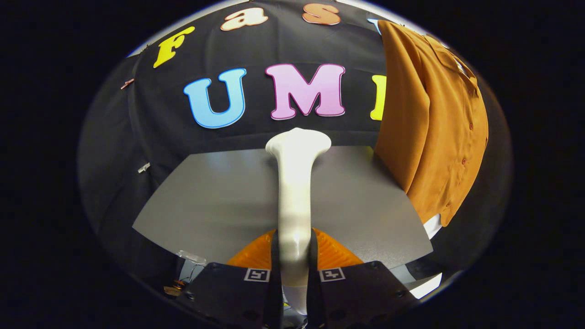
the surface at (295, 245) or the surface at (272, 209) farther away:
the surface at (272, 209)
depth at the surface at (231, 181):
26.3cm
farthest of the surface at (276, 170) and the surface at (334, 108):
the surface at (334, 108)
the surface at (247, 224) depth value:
18.5cm
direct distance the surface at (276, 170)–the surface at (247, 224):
13.7cm
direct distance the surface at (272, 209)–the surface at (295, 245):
10.6cm
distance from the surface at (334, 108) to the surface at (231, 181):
62.8cm
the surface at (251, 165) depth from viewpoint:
30.8cm
